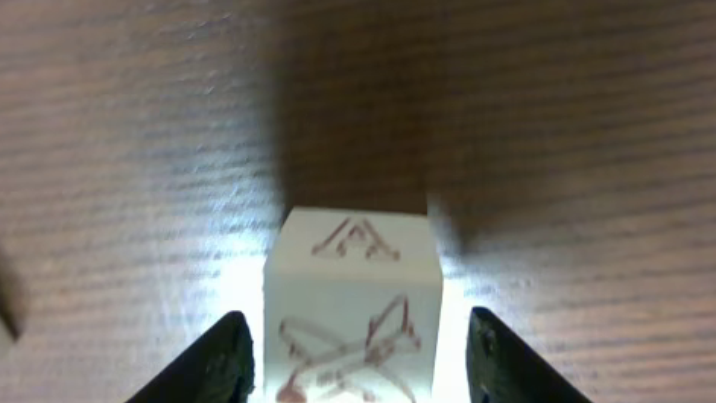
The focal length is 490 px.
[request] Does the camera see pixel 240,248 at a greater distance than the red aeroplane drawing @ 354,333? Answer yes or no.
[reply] yes
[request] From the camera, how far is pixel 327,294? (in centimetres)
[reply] 8.5 centimetres
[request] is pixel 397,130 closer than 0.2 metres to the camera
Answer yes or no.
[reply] yes
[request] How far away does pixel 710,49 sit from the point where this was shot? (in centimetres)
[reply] 9.4 centimetres
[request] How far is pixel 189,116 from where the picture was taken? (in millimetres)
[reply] 104 millimetres
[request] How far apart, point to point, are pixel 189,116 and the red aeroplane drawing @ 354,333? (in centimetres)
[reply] 5.7 centimetres
